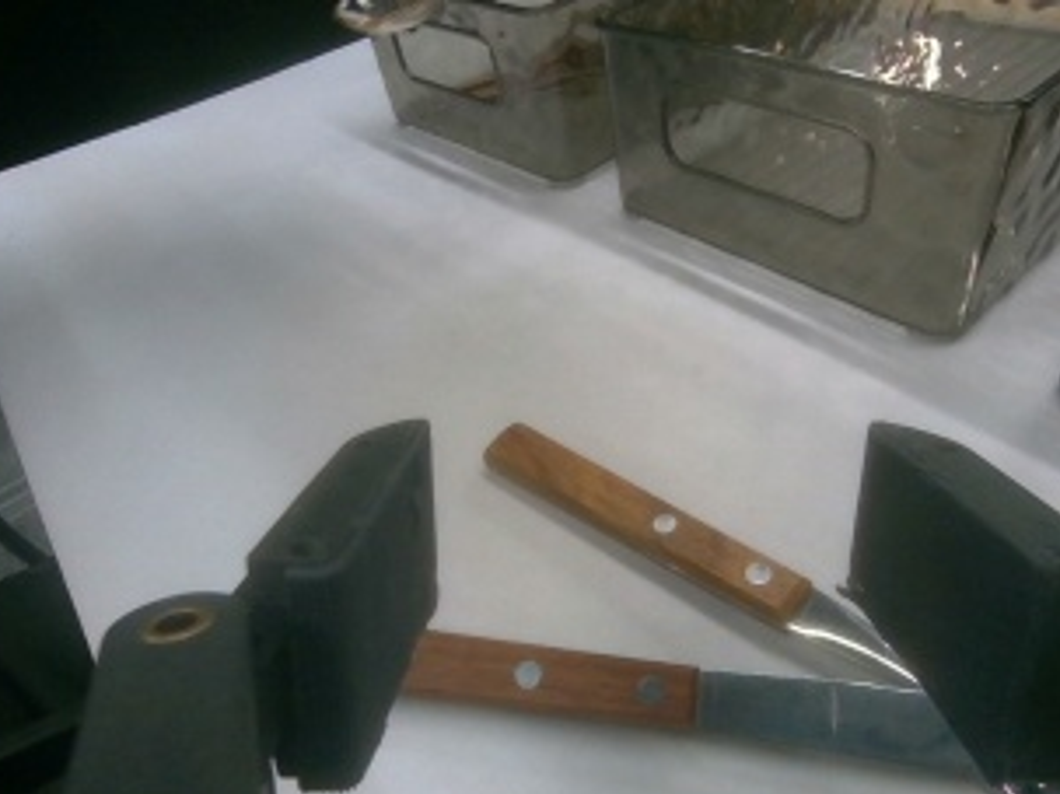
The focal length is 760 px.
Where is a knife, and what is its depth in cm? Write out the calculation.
Pixel: (816, 715)
Edge pixels: (689, 728), (697, 669)
Apparent size = √((697 - 689)² + (728 - 669)²) = 60 px
Real size ≈ 1.2 cm
Distance from the camera = focal length × real size / apparent size = 760 × 1.2 / 60 = 15.2 cm
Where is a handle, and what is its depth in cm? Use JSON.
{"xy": [634, 515], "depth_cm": 19.5}
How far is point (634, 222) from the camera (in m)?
0.317
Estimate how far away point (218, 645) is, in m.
0.061
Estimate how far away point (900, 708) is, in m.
0.152
